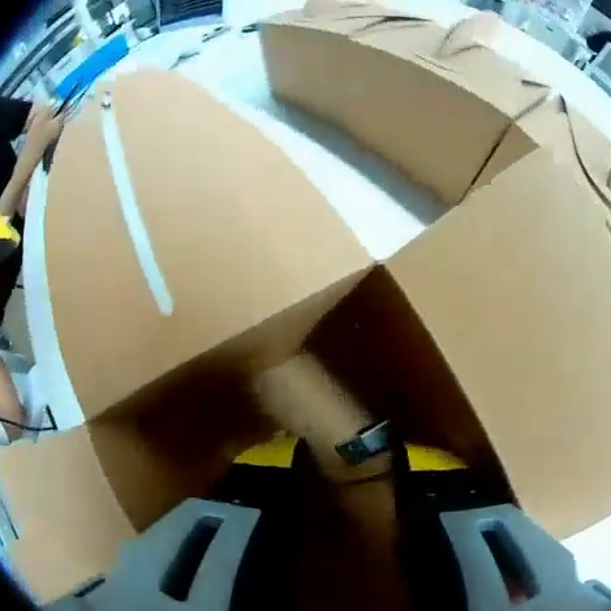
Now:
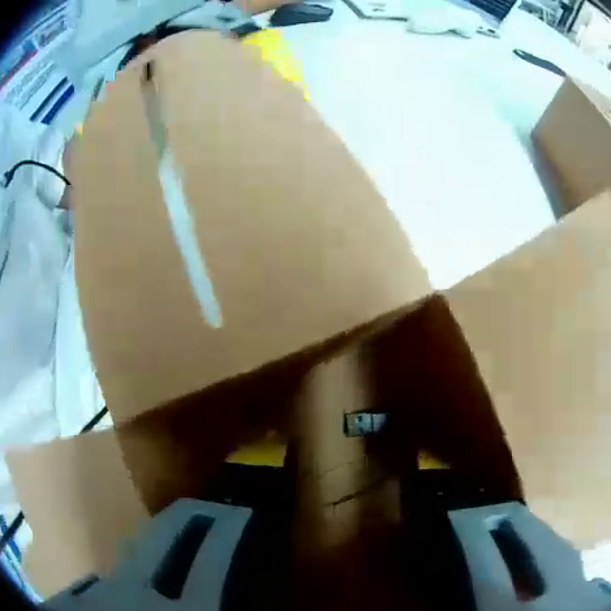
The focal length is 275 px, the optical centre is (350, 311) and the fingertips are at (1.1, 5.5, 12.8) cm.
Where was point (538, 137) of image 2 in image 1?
[282, 95]
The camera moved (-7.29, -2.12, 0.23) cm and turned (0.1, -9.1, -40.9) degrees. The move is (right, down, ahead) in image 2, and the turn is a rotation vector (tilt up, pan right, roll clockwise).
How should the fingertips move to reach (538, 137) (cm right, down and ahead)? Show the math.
Same point in image 1: (282, 95)
Lens distortion: too large to triangulate
Depth ~ 16.4 cm
Right of the camera ~ 16.8 cm
Down from the camera ~ -15.5 cm
From the fingertips = (right, down, depth) - fingertips = (16.8, -15.5, 16.4) - (1.1, 5.5, 12.8) = (15.7, -21.0, 3.6) cm
Between the fingers? no
